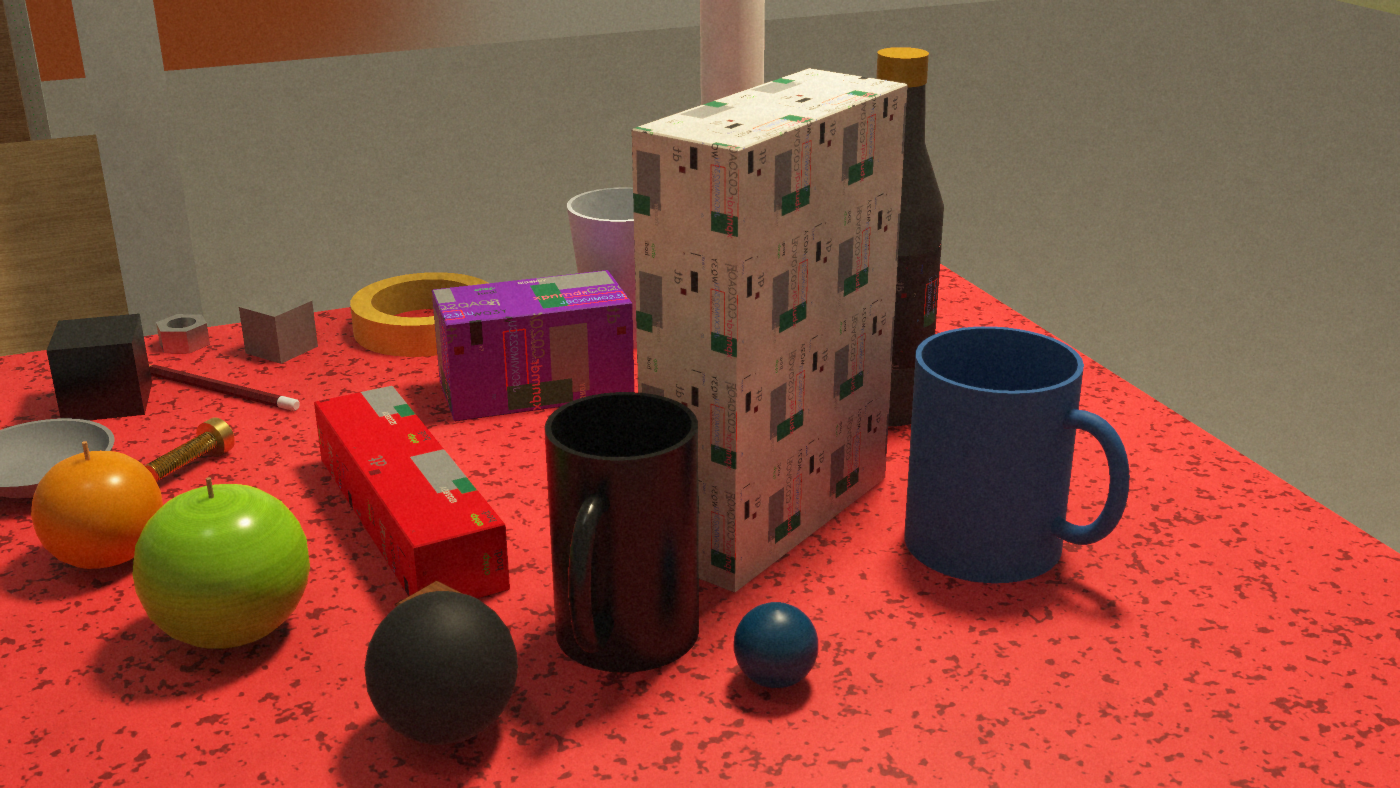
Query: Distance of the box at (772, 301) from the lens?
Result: 28.4 inches
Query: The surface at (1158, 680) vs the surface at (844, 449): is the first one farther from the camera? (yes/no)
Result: no
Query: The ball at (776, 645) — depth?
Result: 26.4 inches
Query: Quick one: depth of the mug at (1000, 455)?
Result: 29.2 inches
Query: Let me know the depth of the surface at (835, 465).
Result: 32.3 inches
